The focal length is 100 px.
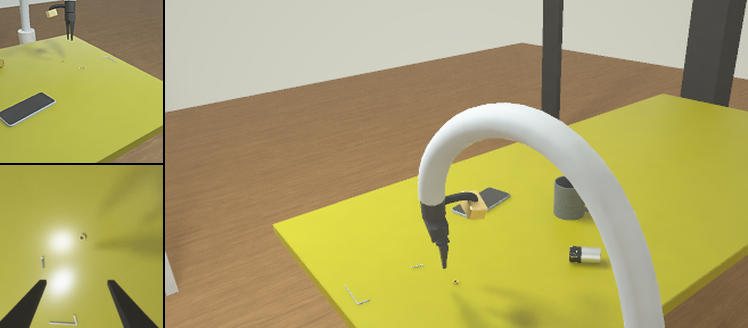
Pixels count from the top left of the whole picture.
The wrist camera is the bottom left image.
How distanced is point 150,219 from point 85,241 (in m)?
0.102

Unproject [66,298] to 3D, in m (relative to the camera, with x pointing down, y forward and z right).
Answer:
(0.111, 0.216, -0.032)

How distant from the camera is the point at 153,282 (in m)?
0.169

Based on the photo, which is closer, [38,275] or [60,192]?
[60,192]

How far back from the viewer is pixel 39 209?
0.608 ft

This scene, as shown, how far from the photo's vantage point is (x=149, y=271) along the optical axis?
16.7 centimetres

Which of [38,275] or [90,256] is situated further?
[38,275]

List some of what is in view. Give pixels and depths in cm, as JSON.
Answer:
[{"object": "bolt", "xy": [42, 262], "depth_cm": 20.5}, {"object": "nut", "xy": [80, 238], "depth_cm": 17.6}, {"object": "hex key", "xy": [65, 323], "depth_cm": 22.8}]

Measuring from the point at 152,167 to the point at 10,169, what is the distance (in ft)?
0.748

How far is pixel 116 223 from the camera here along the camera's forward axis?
6.39 inches

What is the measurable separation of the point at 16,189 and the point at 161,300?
0.319m

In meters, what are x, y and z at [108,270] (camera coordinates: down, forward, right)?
(0.041, 0.181, 0.047)

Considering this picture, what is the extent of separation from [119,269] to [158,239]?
0.074 meters

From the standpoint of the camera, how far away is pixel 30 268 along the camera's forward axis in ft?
0.720

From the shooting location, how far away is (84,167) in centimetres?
15.5

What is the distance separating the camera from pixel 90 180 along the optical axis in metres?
0.157

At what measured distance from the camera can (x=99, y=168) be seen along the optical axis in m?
0.151
